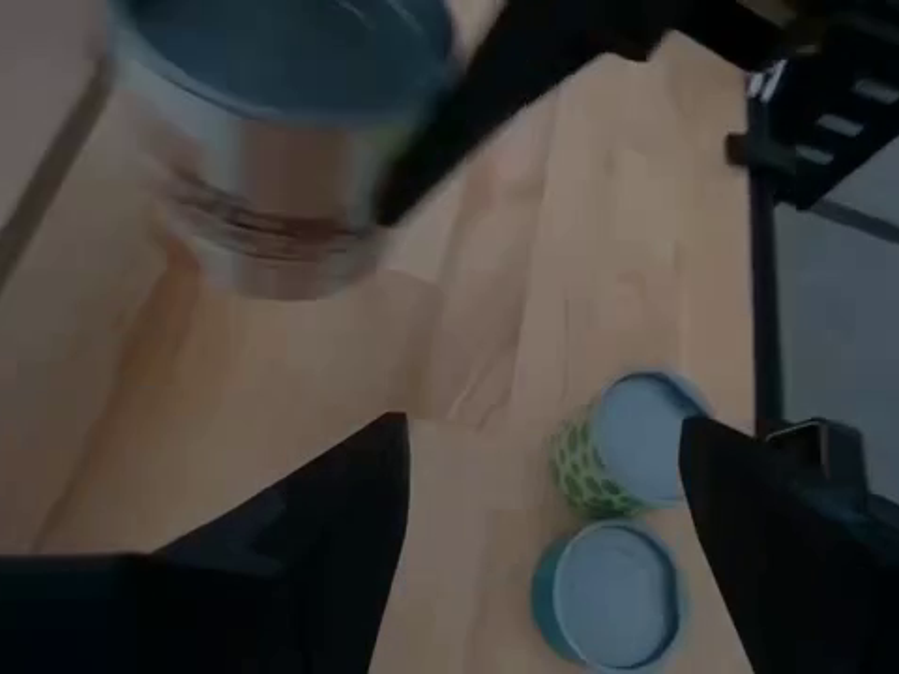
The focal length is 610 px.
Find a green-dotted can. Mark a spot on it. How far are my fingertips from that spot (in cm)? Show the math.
Where the fingertips would meet: pixel (556, 448), depth ≈ 11.0 cm
Green-dotted can: pixel (615, 446), depth ≈ 27.0 cm
Ahead = object depth − fingertip depth = 27.0 − 11.0 = 16.0 cm
Right of the fingertips ≈ 4.1 cm
Down from the fingertips ≈ 2.7 cm
Total distance = √(ahead² + right² + down²) = √(16.0² + 4.1² + 2.7²) = 16.7 cm
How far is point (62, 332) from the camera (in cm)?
27.7
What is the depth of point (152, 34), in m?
0.10
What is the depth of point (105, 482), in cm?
25.8
